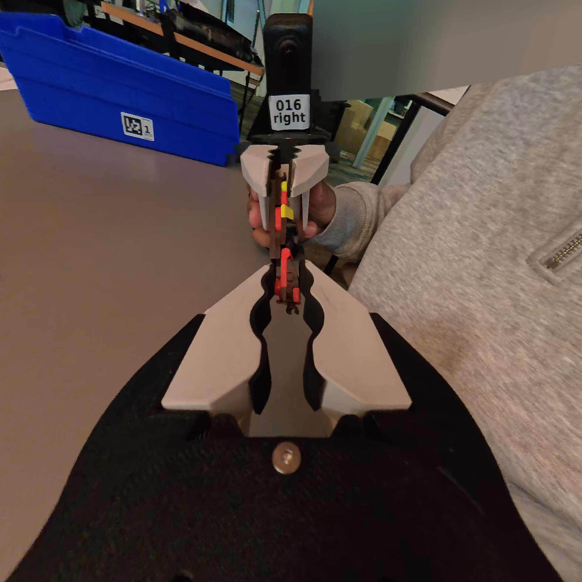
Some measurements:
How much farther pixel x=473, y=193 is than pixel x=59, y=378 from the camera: 7.1cm.
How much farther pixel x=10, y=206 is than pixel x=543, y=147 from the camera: 4.6cm.
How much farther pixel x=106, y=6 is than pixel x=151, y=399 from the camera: 104.0cm.
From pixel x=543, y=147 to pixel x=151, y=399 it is 28.3cm.
